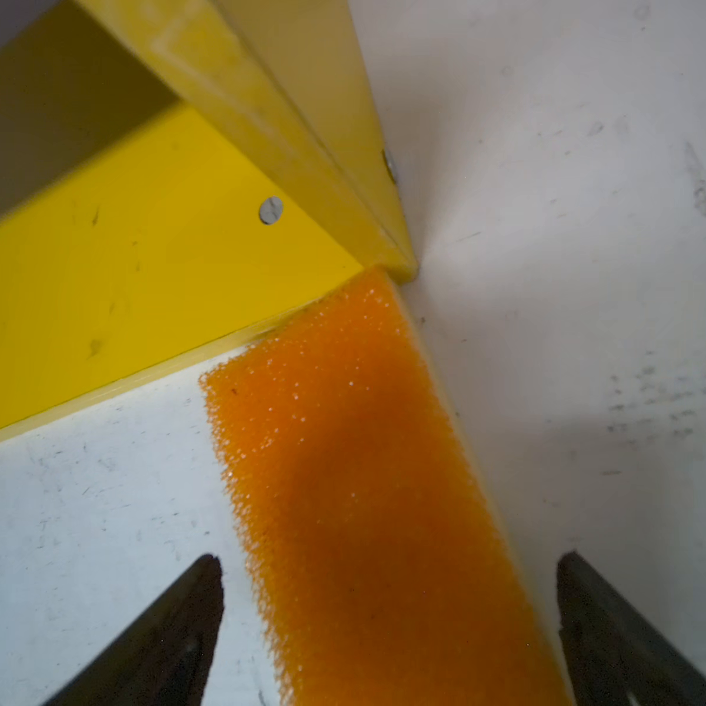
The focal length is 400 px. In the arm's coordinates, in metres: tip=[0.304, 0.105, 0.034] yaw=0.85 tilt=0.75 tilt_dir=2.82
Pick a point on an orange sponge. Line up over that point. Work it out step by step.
Orange sponge: at (346, 428)
Going straight down, the gripper lands at: (389, 567)
Offset right in the picture ≈ -0.012 m
Offset up in the picture ≈ 0.031 m
Picture right, in the arm's axes = (cos(yaw), sin(yaw)) = (cos(0.85), sin(0.85)) = (0.660, 0.751)
Picture up, in the arm's axes = (-sin(yaw), cos(yaw)) = (-0.751, 0.660)
Move = offset right * picture right + offset up * picture up = -0.012 * (0.660, 0.751) + 0.031 * (-0.751, 0.660) = (-0.031, 0.011) m
Target = tip + move = (0.304, 0.105) + (-0.031, 0.011) = (0.273, 0.116) m
Distance to move = sqrt((-0.031)^2 + 0.011^2) = 0.033 m
Lined up already (within 0.02 m)? 0.033 >= 0.02, so no
